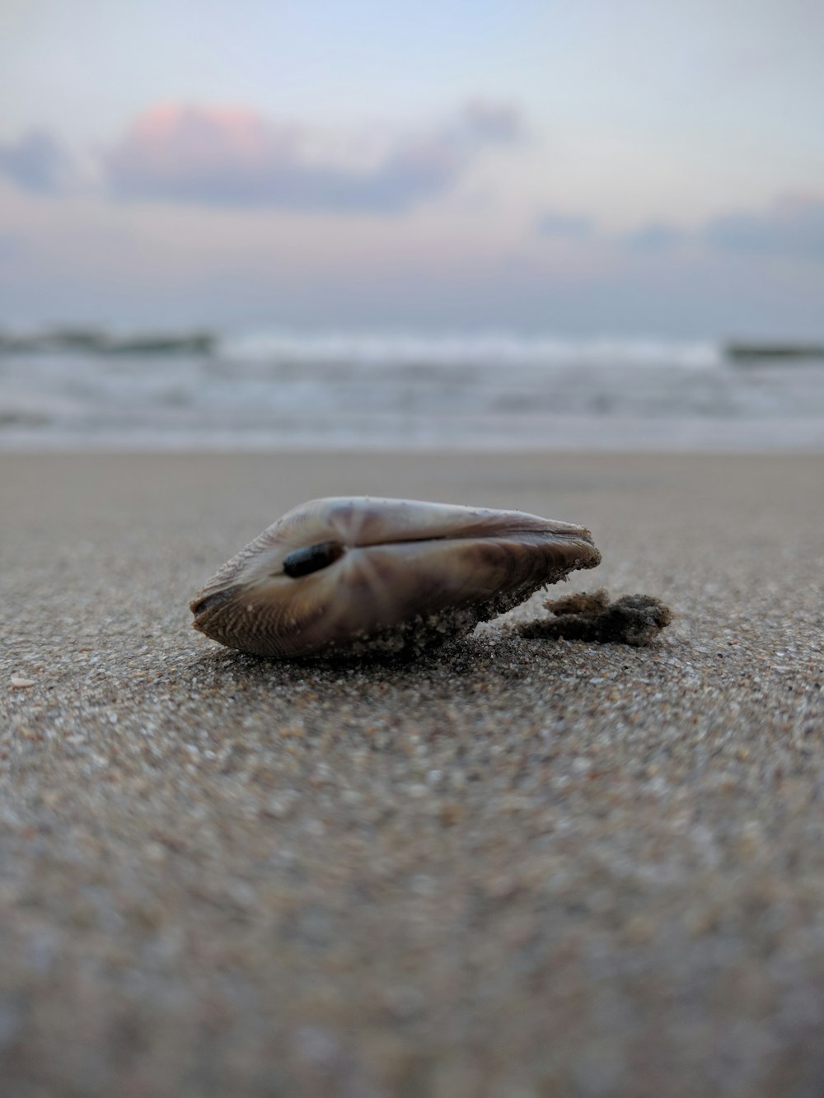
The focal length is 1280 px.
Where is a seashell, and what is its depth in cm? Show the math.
Pixel: (381, 576)
Endpoints: (190, 605), (592, 546)
Apparent size = √((592 − 190)² + (605 − 546)²) = 406 px
Physical size ≈ 2.9 cm
Depth = focal length × physical size ÷ apparent size = 1280 × 2.9 ÷ 406 = 9.1 cm
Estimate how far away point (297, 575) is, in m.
0.09
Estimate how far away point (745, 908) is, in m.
0.07
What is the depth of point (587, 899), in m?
0.07
